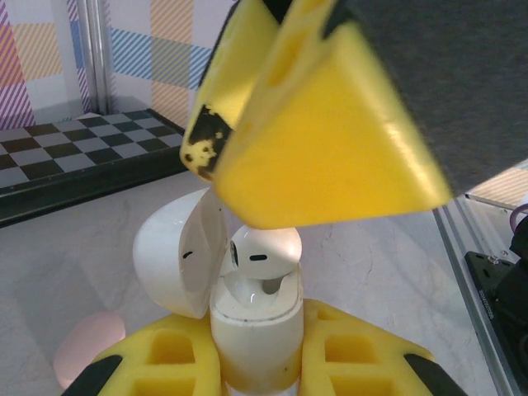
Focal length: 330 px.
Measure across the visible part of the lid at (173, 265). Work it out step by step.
Physical size ≈ 2.8 cm
Opposite edges: (162, 306), (194, 192)
Size in pixels = √((194 − 162)² + (306 − 192)²) = 118 px
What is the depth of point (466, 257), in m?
0.462
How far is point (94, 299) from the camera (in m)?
0.313
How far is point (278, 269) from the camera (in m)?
0.069
